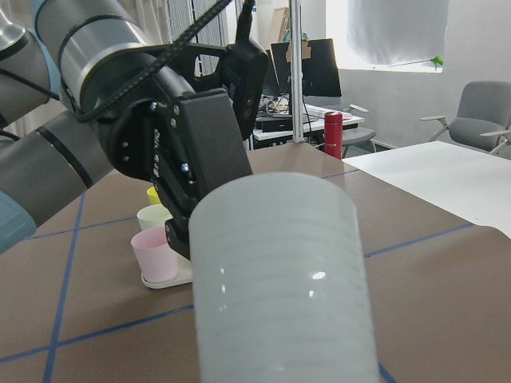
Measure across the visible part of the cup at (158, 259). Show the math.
Physical span ≈ 10.0 cm
Opposite edges: (147, 229), (166, 281)
Span in the image = √((166 − 147)² + (281 − 229)²) = 55 px
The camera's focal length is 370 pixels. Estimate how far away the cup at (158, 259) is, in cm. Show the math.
Depth = focal length × physical span ÷ span in the image = 370 × 10.0 ÷ 55 = 67.3 cm
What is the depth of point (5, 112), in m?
0.40
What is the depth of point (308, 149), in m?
1.36
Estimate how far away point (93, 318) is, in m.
0.58
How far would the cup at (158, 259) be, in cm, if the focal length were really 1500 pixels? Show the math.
Depth = focal length × physical span ÷ span in the image = 1500 × 10.0 ÷ 55 = 272.7 cm
